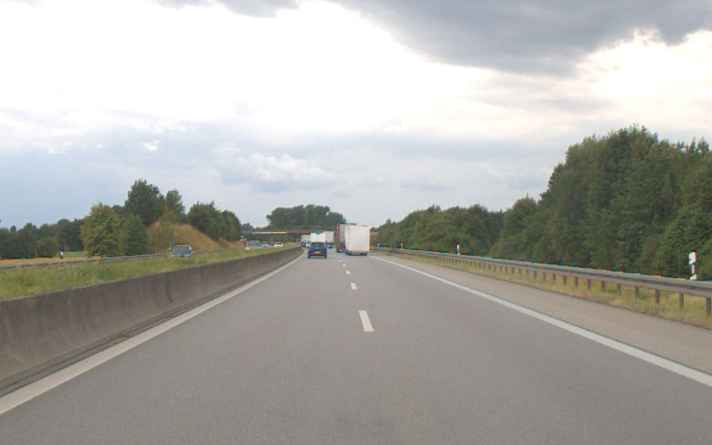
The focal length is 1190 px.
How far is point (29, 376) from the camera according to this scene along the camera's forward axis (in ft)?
43.3

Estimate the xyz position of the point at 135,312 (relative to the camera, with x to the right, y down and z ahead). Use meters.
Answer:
(-3.84, 1.48, 20.65)

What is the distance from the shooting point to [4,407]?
426 inches

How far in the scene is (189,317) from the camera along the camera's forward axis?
77.4ft

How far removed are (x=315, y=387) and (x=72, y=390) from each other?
2476 mm

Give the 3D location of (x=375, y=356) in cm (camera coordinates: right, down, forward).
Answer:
(26, 171, 1583)

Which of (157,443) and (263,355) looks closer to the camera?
(157,443)

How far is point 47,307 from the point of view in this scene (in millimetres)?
14854

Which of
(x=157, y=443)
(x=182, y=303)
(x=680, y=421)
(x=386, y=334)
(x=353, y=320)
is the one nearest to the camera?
(x=157, y=443)

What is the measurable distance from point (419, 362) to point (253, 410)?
4.75 m

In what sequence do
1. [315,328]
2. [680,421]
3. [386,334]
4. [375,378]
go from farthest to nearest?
[315,328]
[386,334]
[375,378]
[680,421]

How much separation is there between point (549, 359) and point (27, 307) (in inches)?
260

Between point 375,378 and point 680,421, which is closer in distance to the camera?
point 680,421

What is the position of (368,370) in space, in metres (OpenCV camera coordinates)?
(0.14, 1.68, 14.15)

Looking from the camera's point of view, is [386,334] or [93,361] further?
[386,334]

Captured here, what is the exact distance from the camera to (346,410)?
1076 centimetres

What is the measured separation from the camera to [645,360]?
1549 cm

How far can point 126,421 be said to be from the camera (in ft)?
33.0

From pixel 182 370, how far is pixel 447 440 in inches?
220

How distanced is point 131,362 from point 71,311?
1752mm

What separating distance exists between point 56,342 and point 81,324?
1.81 meters

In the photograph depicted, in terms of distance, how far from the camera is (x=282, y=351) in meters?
16.5

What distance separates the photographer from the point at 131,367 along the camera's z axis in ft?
47.0
